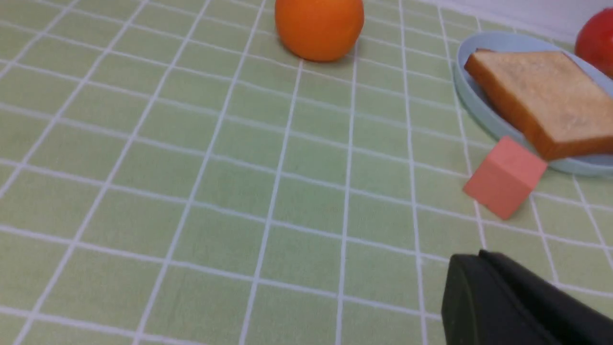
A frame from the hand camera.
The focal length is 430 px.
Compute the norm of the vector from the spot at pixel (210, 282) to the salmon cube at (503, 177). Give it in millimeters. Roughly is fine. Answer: 197
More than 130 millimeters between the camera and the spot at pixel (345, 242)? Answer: Yep.
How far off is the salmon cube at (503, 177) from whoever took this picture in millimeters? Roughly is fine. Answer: 285
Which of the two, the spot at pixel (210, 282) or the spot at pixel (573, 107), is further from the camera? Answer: spot at pixel (573, 107)
